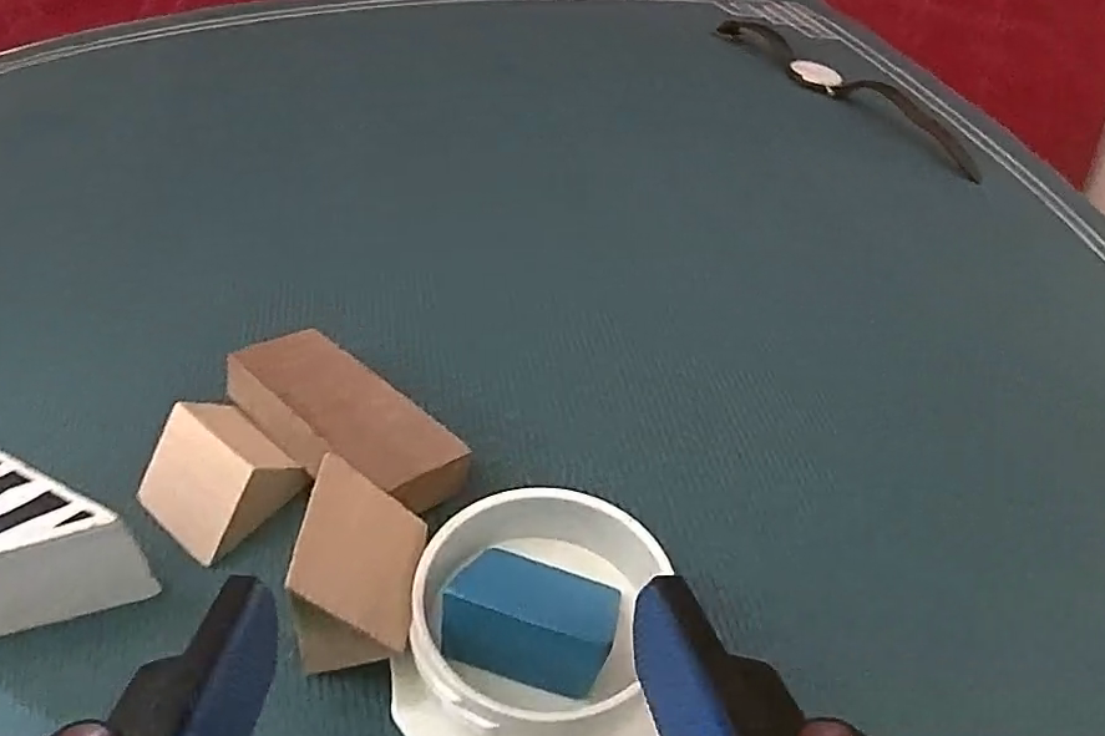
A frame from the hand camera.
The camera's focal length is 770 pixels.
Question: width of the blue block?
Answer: Around 3.2 centimeters.

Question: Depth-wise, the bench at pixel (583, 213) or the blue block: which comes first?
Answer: The blue block.

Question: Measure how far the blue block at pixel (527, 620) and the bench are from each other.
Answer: Around 17.4 centimeters.

